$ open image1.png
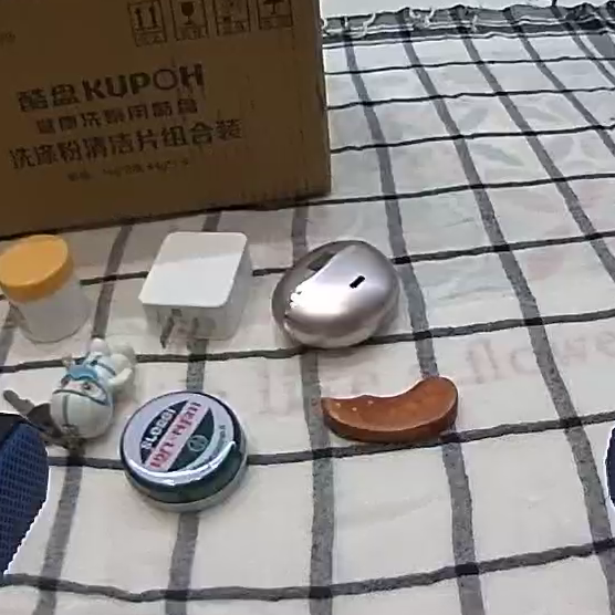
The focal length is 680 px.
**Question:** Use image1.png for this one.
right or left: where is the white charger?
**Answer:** left

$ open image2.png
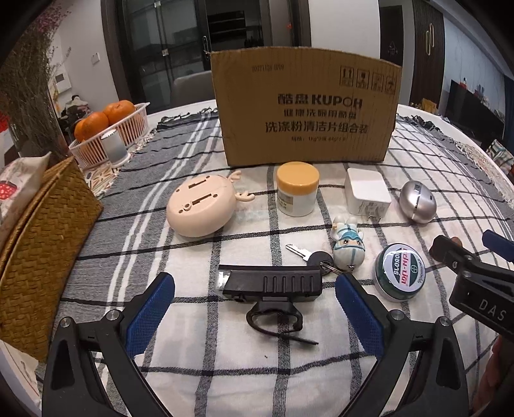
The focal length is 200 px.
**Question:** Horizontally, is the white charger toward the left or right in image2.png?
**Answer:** right

